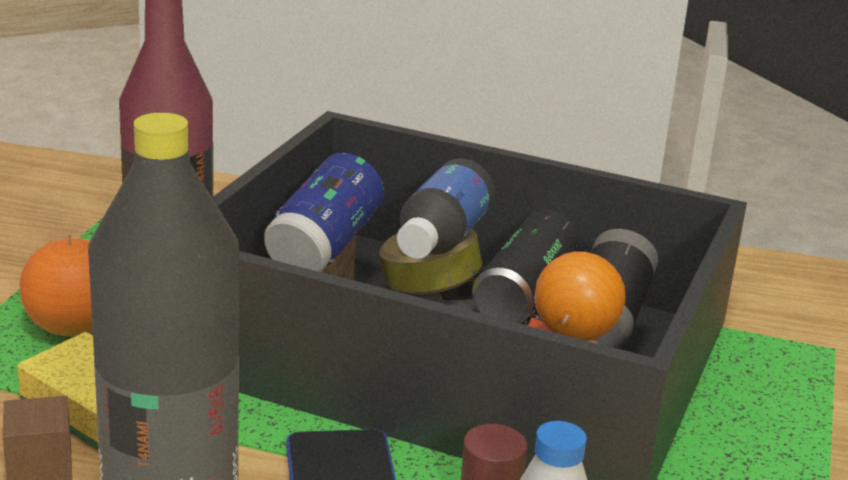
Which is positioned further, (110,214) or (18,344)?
(18,344)

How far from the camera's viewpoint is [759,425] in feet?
3.607

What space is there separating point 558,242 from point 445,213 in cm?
12.9

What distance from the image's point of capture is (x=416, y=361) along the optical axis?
39.93 inches

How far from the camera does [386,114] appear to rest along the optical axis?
2.269m

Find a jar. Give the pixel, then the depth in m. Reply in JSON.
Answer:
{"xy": [325, 213], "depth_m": 1.131}

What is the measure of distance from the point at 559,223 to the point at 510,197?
6.5 cm

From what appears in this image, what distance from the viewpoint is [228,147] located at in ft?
7.715

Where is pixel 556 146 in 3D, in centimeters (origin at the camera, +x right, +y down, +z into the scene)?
(21.5, -15.1, 223.8)

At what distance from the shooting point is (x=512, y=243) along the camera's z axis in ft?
3.849

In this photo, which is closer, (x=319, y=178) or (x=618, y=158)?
(x=319, y=178)

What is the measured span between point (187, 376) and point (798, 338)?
2.066 ft

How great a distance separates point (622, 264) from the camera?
43.70 inches

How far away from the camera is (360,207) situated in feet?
3.817

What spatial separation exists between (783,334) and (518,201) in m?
0.265

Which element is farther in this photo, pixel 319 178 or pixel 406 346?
pixel 319 178

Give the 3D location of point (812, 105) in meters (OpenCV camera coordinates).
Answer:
(1.087, -0.376, 3.866)

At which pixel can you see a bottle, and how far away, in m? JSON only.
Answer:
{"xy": [165, 319], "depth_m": 0.792}

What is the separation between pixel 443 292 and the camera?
3.910 ft
